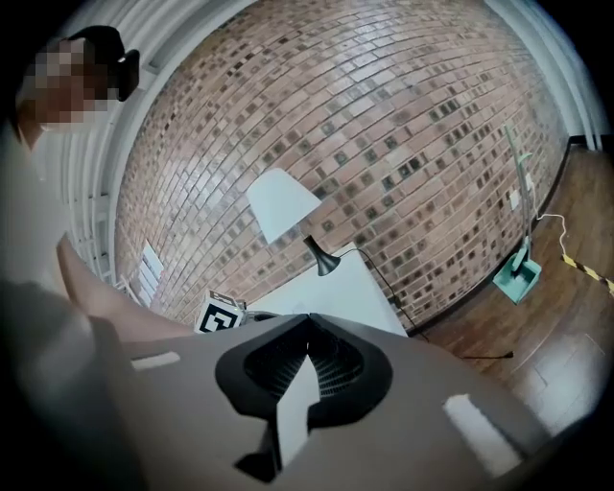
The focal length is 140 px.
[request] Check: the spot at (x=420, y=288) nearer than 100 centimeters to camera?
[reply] yes
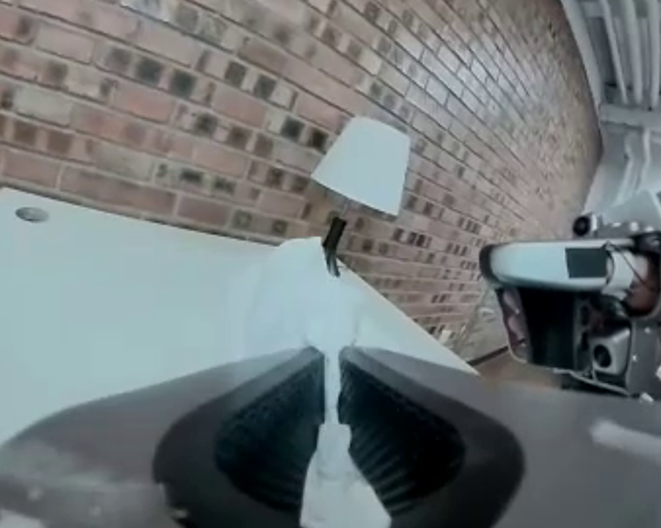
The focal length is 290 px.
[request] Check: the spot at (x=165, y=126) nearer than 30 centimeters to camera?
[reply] no
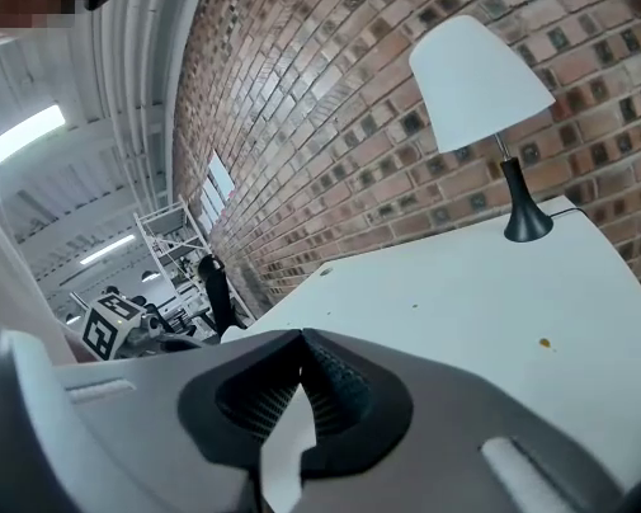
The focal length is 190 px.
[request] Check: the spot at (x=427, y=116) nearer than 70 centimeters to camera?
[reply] yes
